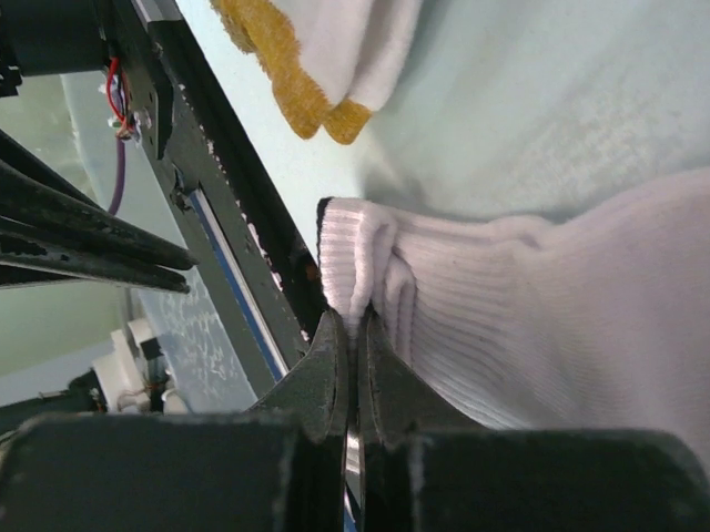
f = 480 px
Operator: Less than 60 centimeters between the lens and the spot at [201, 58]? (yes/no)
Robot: yes
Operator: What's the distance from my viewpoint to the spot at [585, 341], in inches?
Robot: 3.5
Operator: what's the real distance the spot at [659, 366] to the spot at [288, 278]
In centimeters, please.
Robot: 17.6
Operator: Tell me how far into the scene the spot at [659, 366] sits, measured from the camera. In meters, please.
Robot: 0.080
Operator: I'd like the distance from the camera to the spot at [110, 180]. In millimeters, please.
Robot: 637
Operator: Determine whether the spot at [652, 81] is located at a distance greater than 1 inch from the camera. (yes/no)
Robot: yes
